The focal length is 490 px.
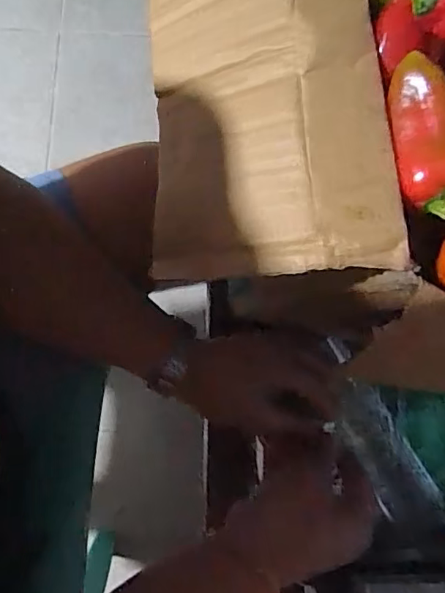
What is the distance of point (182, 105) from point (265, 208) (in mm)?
82

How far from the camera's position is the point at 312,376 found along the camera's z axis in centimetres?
41.3

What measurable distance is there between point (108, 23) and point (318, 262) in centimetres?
95.6

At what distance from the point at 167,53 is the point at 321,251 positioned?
0.486 feet

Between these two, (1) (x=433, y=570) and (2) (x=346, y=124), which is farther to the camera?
(1) (x=433, y=570)

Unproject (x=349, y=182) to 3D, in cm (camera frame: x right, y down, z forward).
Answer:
(5.6, -5.4, 22.9)

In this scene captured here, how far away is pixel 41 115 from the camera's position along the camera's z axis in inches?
36.33

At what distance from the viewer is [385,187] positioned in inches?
9.01

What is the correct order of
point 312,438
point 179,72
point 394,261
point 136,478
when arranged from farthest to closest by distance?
1. point 136,478
2. point 312,438
3. point 179,72
4. point 394,261

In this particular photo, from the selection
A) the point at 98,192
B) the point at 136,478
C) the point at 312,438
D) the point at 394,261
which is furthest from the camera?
the point at 136,478

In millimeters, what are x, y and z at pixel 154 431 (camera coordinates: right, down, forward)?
(-133, 232, 941)

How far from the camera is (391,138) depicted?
0.762ft

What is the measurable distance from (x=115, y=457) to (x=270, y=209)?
2.567 ft

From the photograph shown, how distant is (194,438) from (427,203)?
0.778m

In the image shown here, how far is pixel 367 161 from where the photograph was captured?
230 mm

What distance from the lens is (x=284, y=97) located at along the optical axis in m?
0.234

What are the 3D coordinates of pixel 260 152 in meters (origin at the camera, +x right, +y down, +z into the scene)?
(0.018, -0.073, 0.239)

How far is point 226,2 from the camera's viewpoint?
0.248 m

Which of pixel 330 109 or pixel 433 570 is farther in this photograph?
pixel 433 570

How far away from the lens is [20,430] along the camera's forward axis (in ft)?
1.374

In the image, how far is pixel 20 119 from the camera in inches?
36.23
